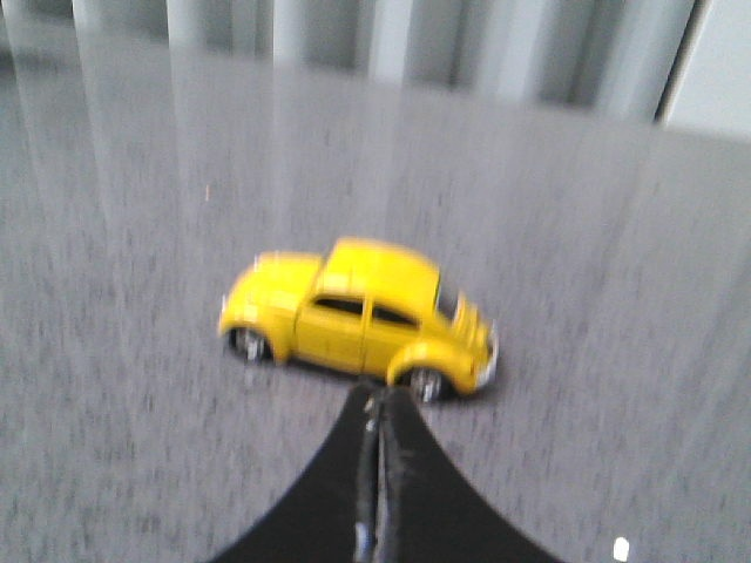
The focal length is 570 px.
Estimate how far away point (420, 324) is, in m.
0.21
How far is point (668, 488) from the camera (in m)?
0.20
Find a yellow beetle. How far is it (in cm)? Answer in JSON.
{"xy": [373, 310], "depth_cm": 20.9}
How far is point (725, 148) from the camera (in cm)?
55.5
